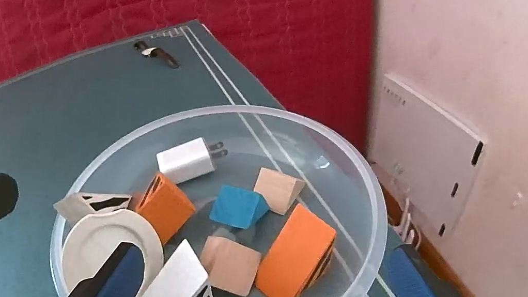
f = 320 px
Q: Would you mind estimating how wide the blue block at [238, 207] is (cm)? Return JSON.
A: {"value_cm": 3.4}
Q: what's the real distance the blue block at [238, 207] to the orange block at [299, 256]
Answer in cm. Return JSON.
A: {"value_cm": 5.7}
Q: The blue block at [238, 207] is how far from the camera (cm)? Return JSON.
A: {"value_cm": 21.1}
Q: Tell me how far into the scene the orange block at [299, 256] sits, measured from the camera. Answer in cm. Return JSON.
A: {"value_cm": 17.4}
